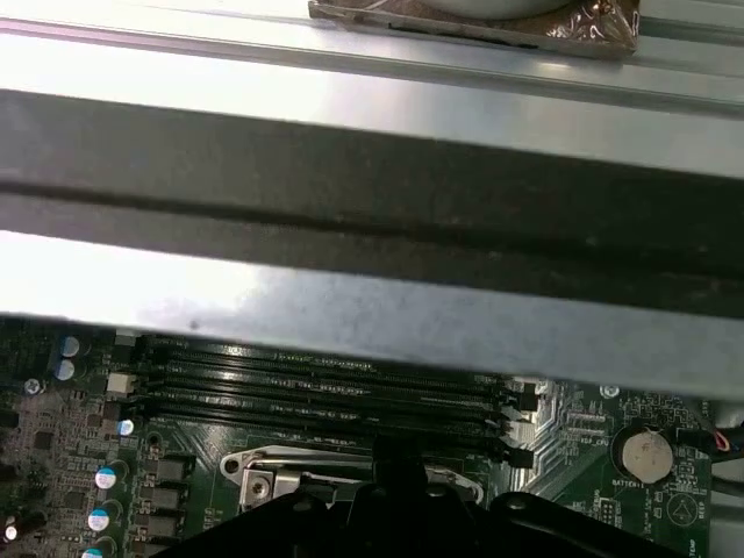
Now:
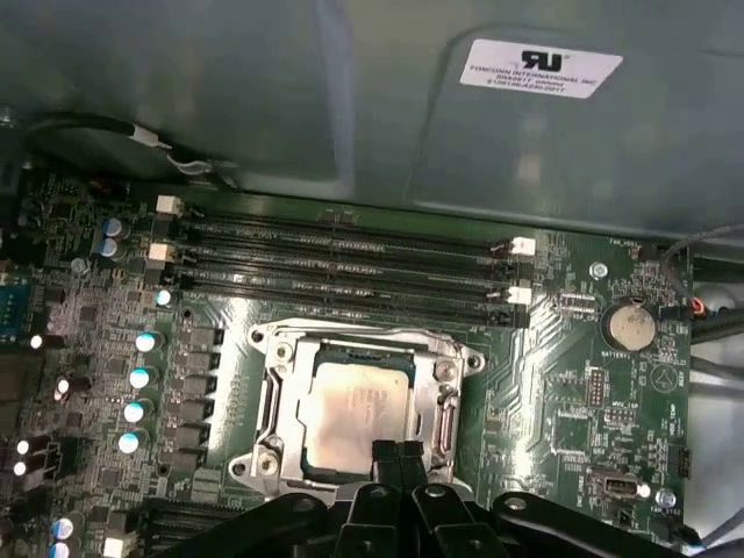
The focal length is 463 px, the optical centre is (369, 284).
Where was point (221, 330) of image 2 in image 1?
[192, 458]
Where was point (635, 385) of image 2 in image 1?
[650, 518]
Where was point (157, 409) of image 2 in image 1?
[120, 549]
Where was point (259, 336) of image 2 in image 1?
[234, 465]
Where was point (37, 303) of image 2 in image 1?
out of view
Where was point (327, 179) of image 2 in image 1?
hidden
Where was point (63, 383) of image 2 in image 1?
[11, 529]
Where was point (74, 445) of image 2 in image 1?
out of view
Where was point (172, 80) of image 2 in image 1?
hidden
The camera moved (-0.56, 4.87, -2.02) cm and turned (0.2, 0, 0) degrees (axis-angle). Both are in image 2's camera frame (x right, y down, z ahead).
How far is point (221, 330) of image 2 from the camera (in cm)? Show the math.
Match in image 1: (192, 458)
Lens distortion: small
With the camera's turn undone = (192, 458) rotated by (-0.2, 0, 0) degrees = (192, 460)
Shift in y = 460 - 330 = 130 px
Pixels from centre = 460 - 284 = 176 px
Depth = (focal length · move down - pixels from centre · move ahead) / shift = (463 · 4.87 - 176 · (-2.02)) / 130 = (2254.81 - (-355.52)) / 130 = 2610.33 / 130 = 20.1 cm
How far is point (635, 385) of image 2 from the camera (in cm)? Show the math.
Match in image 1: (650, 518)
Lens distortion: small
With the camera's turn undone = (650, 518) rotated by (-0.2, 0, 0) degrees = (650, 520)
Shift in y = 520 - 385 = 135 px
Pixels from centre = 520 - 284 = 236 px
Depth = (focal length · move down - pixels from centre · move ahead) / shift = (463 · 4.87 - 236 · (-2.02)) / 135 = (2254.81 - (-476.72)) / 135 = 2731.53 / 135 = 20.2 cm
